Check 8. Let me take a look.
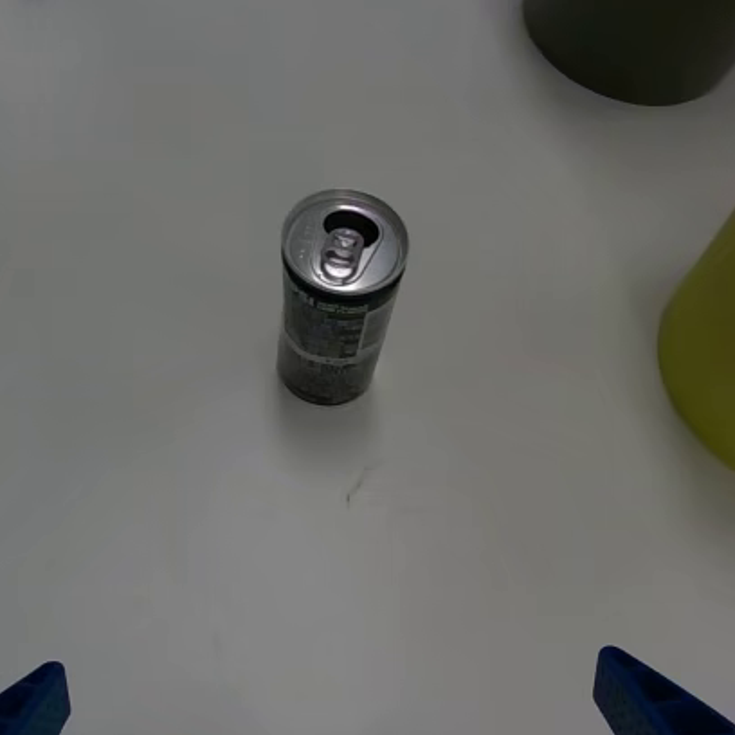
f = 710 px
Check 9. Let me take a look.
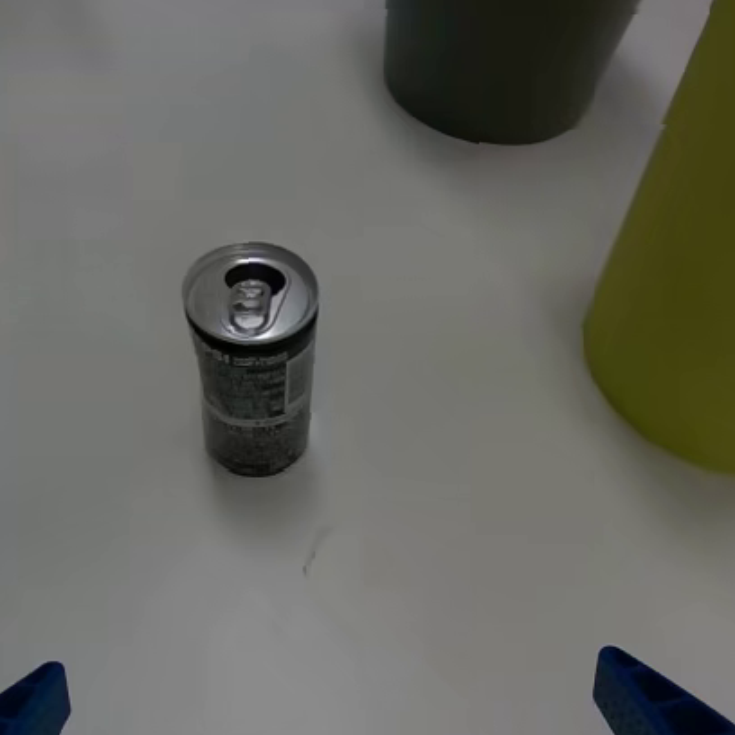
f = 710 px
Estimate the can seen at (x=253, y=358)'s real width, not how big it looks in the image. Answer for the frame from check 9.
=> 4.7 cm
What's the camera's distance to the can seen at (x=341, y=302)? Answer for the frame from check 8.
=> 28.0 cm
